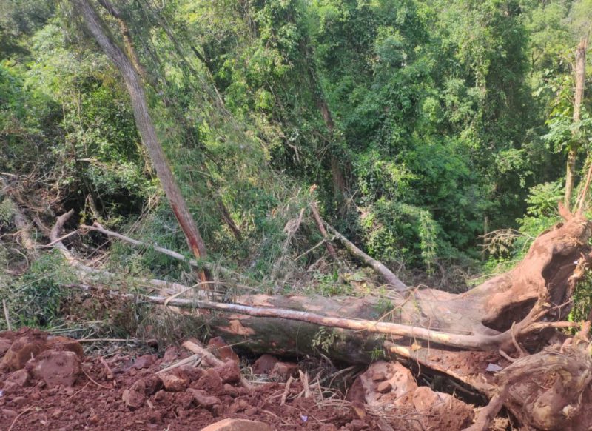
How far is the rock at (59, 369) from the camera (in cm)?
366.3
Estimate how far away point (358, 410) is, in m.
3.617
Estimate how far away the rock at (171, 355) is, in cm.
462.9
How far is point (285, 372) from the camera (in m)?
4.883
